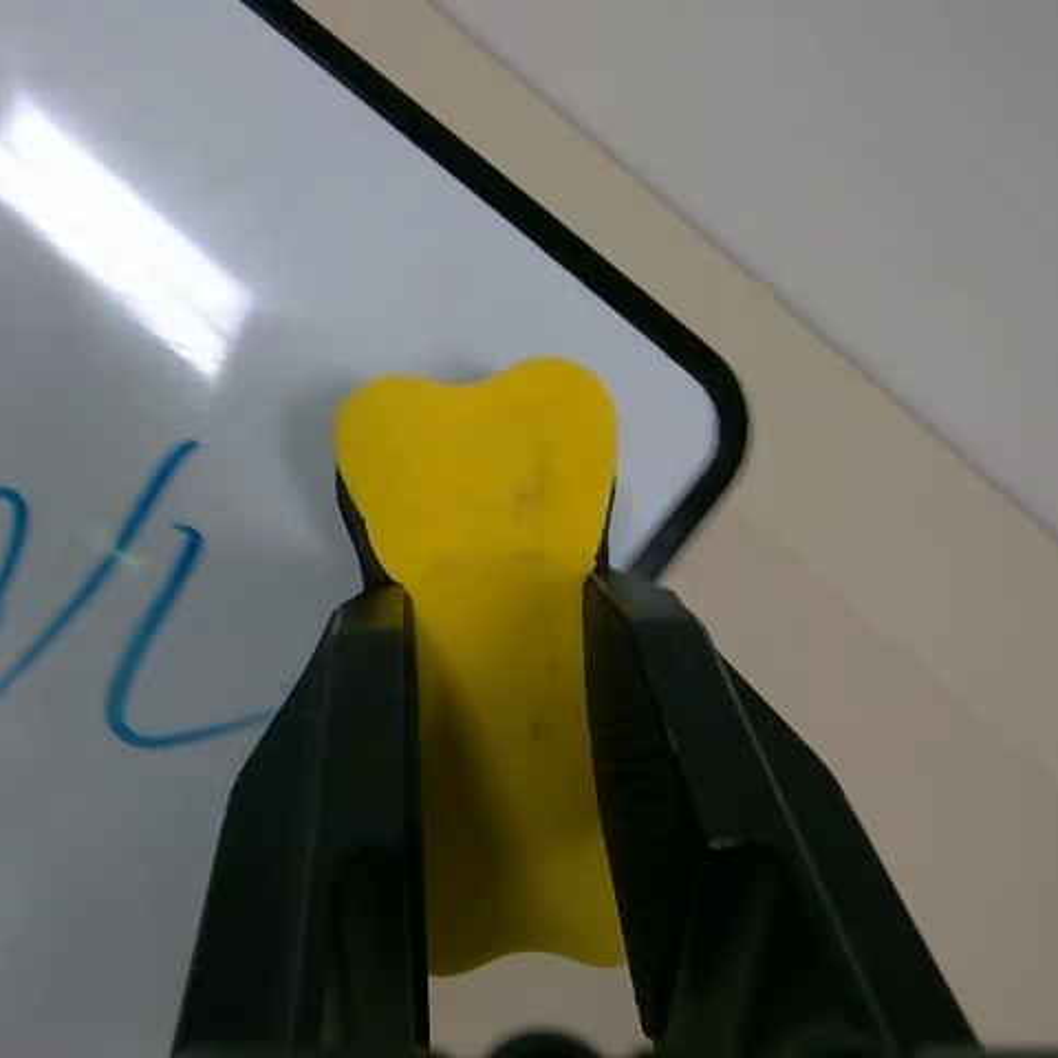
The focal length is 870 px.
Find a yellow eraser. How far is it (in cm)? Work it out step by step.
Pixel: (477, 483)
Edges: (473, 383), (504, 953)
Apparent size = sqrt((504 - 473)**2 + (953 - 383)**2) = 571 px
Actual size ~ 6.5 cm
Distance from the camera = focal length * actual size / apparent size = 870 * 6.5 / 571 = 9.9 cm
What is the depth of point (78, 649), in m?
0.126
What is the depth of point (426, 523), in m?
0.102
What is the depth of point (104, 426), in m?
0.126
